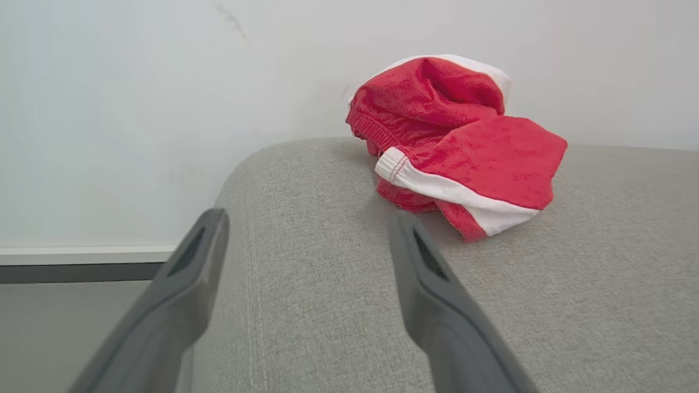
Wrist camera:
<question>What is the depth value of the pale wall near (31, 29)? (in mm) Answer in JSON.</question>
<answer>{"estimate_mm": 434}</answer>
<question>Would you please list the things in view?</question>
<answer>Red and white garment, grey fabric surface, white wall, baseboard, floor, gripper fingers</answer>
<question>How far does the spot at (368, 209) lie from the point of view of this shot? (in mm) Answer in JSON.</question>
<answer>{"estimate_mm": 320}</answer>
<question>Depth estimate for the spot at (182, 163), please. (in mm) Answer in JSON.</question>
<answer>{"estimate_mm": 572}</answer>
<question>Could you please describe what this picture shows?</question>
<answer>A gripper's two grey fingers reach toward a crumpled red and white garment lying on a grey fabric surface beside a white wall.</answer>
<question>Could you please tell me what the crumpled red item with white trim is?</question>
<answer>It is a piece of fabric clothing, possibly a pair of shorts.</answer>
